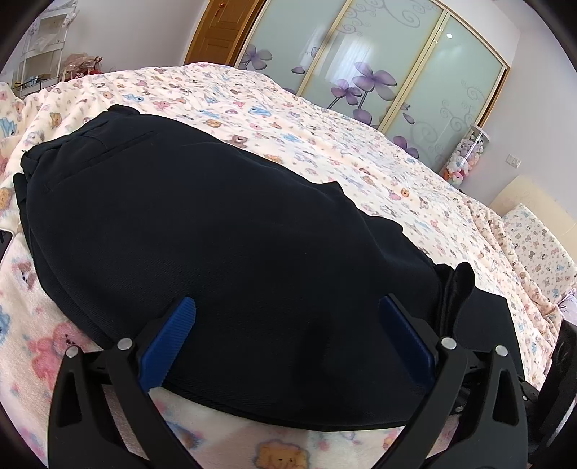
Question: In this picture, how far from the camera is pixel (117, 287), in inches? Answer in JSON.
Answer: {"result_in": 3.5}

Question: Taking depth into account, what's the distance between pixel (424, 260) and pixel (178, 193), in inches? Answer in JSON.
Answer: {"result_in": 10.1}

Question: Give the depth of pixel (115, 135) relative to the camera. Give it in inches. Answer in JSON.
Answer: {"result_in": 5.8}

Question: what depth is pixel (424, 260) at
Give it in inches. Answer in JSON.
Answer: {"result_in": 8.7}

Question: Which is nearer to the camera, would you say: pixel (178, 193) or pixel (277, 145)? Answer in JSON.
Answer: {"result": "pixel (178, 193)"}

